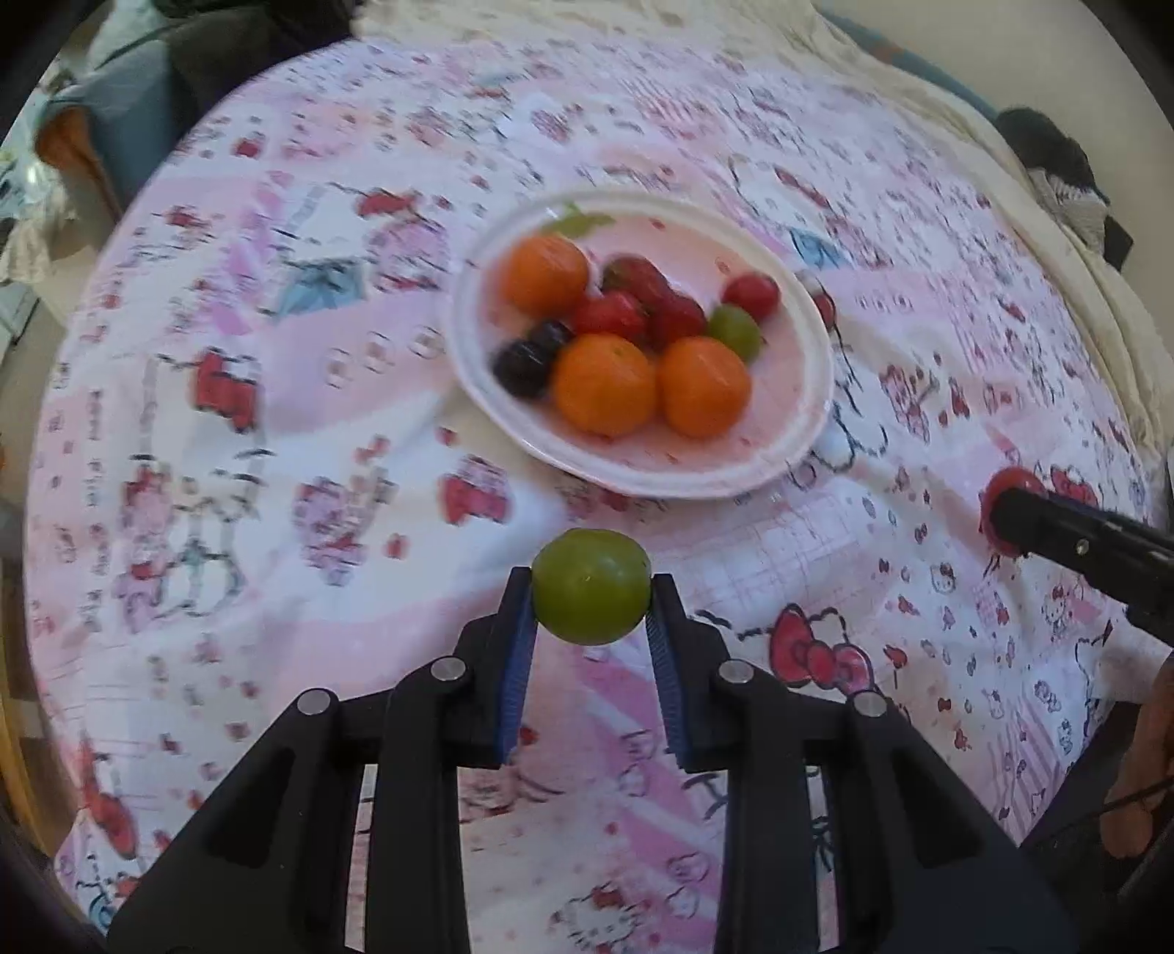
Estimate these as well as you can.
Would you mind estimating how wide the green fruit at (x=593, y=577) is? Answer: Approximately 0.030 m.
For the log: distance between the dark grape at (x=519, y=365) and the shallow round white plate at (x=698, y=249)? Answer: Just about 0.148 m.
